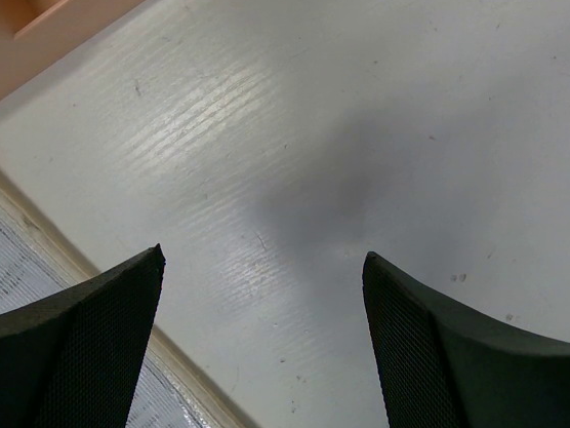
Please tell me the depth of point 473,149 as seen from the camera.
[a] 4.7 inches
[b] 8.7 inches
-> [b]
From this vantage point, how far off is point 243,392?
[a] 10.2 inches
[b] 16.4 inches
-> [a]
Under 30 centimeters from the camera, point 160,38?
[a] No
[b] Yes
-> [b]
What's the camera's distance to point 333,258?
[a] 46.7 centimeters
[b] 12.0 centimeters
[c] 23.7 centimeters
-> [c]
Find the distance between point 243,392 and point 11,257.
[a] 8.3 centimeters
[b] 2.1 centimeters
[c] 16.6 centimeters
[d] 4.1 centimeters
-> [c]
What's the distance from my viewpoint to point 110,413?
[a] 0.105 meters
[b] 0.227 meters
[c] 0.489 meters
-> [a]
